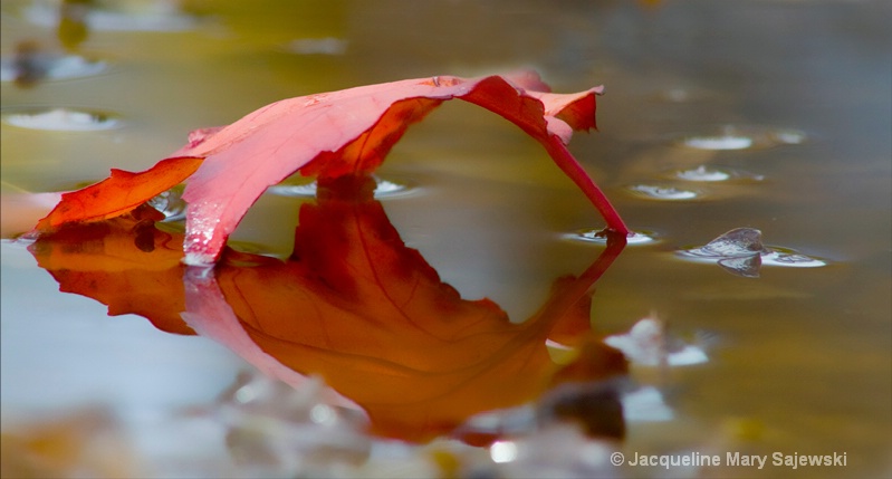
(1) How far off is the leaf stem at (585, 183) from the translucent floating leaf fragment at (747, 254), in cm?
Solution: 2.4
(2) the point at (198, 194) further than 30 cm from cam
Solution: no
(3) Estimate the distance from the camera to the translucent floating leaf fragment at (747, 254). Give it in cm.
Solution: 19.3
(4) Need depth of the leaf stem from the camera. Give it in cm.
Solution: 19.6
(5) More than 30 cm between the camera and the curled red leaf at (333, 149)?
Solution: no
(6) Distance of the point at (782, 310) from the lens, in cm?
Solution: 17.4
(7) Report the depth value at the point at (678, 386). Give it in cm.
Solution: 15.3
